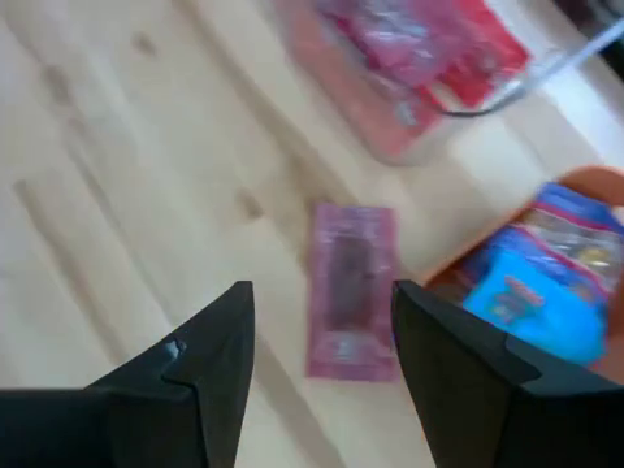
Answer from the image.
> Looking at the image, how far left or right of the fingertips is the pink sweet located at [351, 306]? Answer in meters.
0.025 meters to the right.
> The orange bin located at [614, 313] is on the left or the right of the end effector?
Right.
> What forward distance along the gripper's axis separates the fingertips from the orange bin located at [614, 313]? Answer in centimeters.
About 13.0 centimeters.
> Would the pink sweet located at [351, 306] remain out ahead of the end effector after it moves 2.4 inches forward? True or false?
True.
